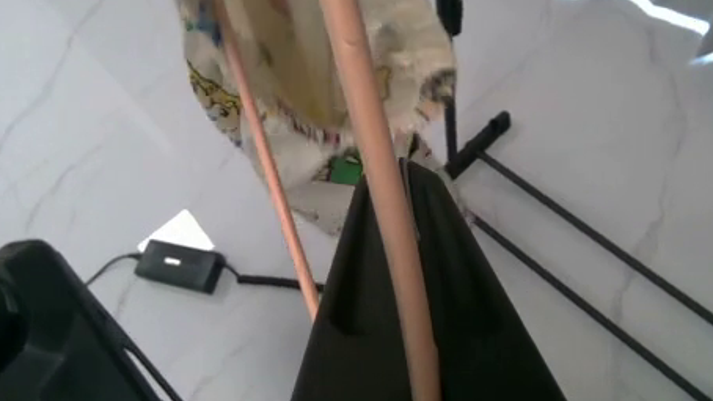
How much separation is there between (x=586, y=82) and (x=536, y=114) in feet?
0.520

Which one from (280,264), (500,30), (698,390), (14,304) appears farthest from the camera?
(500,30)

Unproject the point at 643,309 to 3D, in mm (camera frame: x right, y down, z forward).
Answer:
(583, 220, 1032)

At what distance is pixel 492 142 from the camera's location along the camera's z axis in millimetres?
1272

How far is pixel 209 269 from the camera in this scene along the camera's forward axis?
3.883 feet

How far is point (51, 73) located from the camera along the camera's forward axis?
5.455ft

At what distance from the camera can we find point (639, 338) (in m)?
1.007

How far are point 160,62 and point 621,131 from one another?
1.343 metres

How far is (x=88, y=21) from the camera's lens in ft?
5.746

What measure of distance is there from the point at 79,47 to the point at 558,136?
1.551 m

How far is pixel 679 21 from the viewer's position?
1.323 metres

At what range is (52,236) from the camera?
1.359m

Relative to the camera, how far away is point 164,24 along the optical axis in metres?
1.677

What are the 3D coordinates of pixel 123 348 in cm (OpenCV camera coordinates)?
(-18.7, 11.9, 40.6)

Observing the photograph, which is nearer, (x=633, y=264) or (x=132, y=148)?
(x=633, y=264)

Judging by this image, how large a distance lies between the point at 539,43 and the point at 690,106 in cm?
40.2

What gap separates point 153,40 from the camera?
5.422ft

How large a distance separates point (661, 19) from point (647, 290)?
75.6cm

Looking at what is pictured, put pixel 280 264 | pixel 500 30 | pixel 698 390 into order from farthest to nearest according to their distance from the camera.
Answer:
pixel 500 30, pixel 280 264, pixel 698 390

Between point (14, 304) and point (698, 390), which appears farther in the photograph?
point (698, 390)

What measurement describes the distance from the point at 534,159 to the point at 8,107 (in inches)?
64.10

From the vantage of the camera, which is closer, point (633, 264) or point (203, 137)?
point (633, 264)

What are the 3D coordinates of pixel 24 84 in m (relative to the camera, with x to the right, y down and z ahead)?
(-1.108, -0.388, 1.662)
